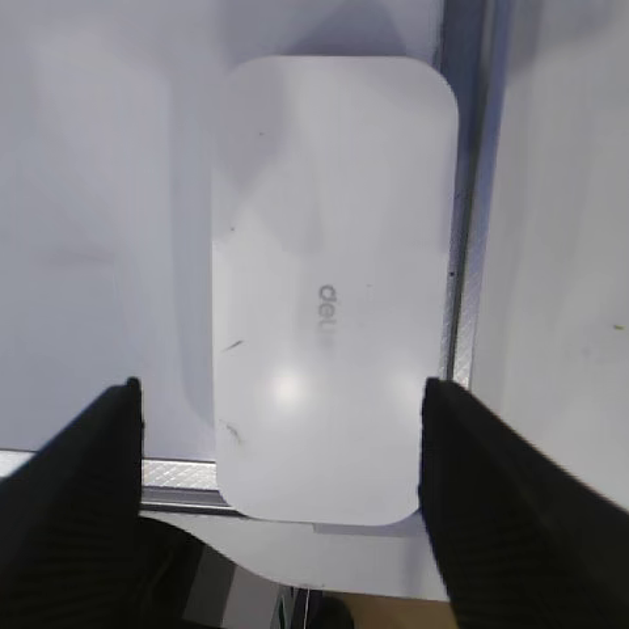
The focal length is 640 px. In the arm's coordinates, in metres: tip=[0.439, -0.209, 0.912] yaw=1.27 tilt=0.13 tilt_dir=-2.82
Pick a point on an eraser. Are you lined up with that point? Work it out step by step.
Eraser: pixel (333, 290)
Spot straight below the gripper: (287, 327)
Offset right in the image ≈ 0.012 m
Offset up in the image ≈ 0.010 m
Image right, in the arm's axes = (cos(yaw), sin(yaw)) = (cos(1.27), sin(1.27)) = (0.296, 0.955)
Image up, in the arm's axes = (-sin(yaw), cos(yaw)) = (-0.955, 0.296)
Move = offset right · image right + offset up · image up = 0.012 · (0.296, 0.955) + 0.010 · (-0.955, 0.296) = (-0.006, 0.014) m
New position = tip + move = (0.439, -0.209) + (-0.006, 0.014) = (0.433, -0.195) m
Length of the move = √((-0.006)² + 0.014²) = 0.015 m
Lined up (within 0.02 m)? 0.015 < 0.02, so yes
